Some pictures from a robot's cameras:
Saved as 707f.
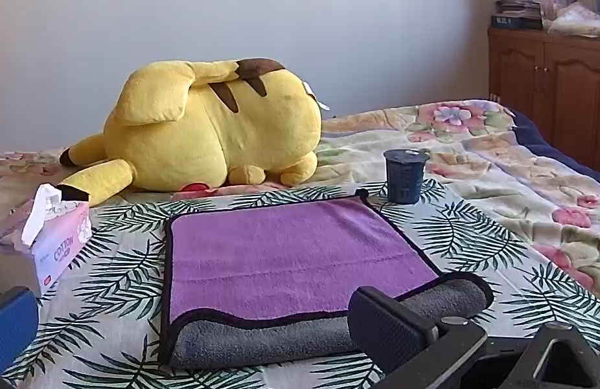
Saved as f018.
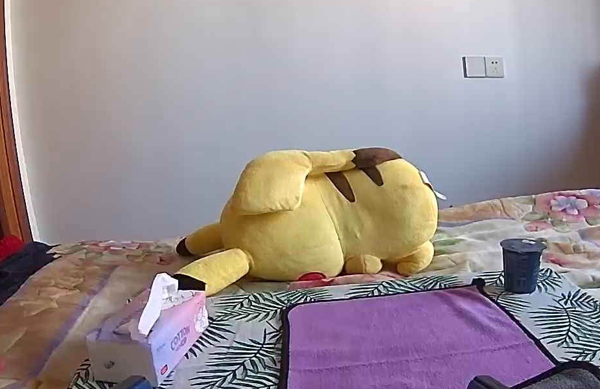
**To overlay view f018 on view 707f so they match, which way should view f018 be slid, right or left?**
left

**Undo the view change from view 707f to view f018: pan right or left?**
right

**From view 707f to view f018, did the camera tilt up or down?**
up

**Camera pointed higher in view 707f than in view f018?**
no

